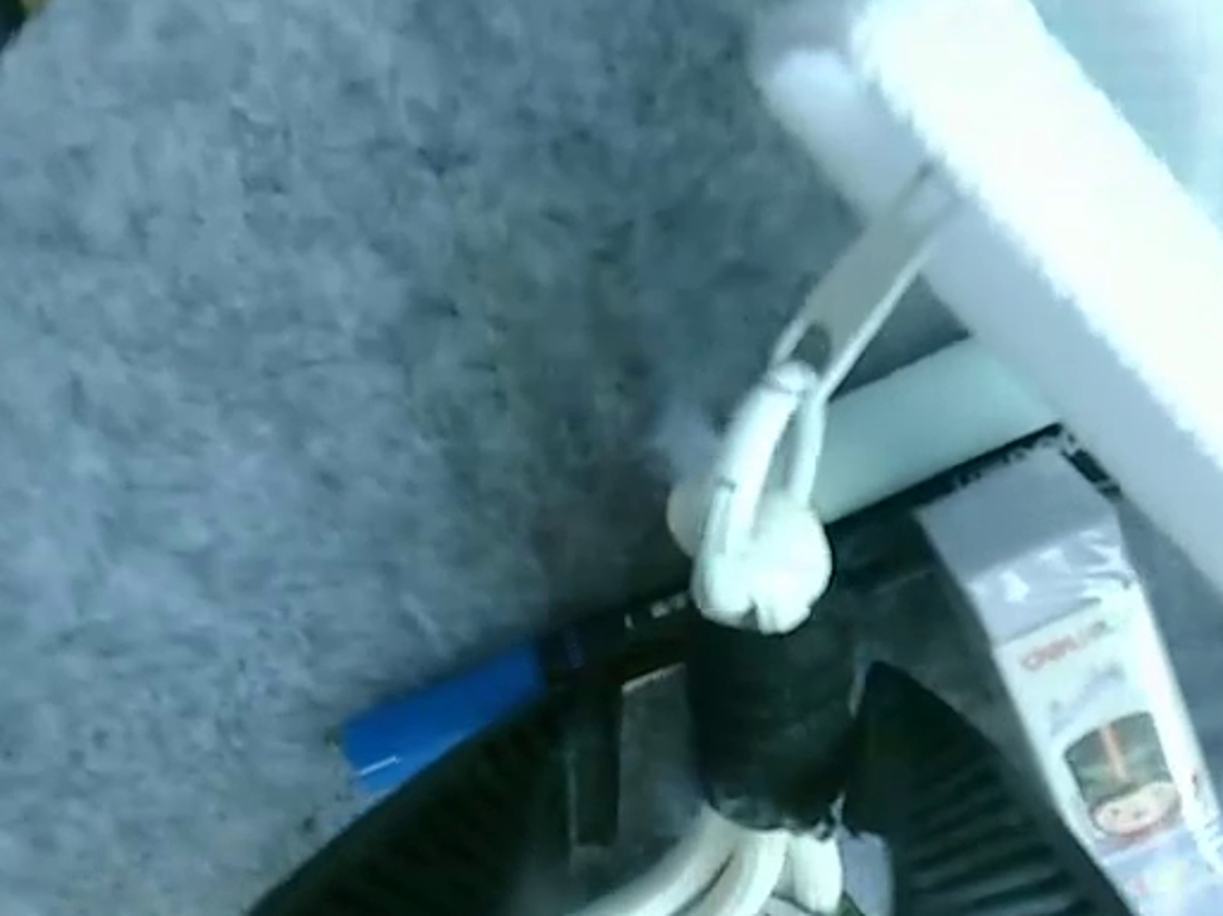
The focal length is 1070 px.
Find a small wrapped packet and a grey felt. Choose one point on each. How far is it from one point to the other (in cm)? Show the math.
Small wrapped packet: at (1083, 712), depth ≈ 10.8 cm
Grey felt: at (256, 354), depth ≈ 11.5 cm
Offset in the image plane ≈ 9.3 cm
Depth offset = 11.5 − 10.8 = 0.7 cm
Straight-line distance = √(offset in the image plane² + depth offset²) = √(9.3² + 0.7²) = 9.3 cm
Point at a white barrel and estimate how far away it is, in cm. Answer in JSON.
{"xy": [952, 404], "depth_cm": 11.1}
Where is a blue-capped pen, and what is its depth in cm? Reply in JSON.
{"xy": [435, 716], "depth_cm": 12.4}
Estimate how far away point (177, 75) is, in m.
0.106
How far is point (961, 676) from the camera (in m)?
0.129
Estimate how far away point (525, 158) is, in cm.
11.0
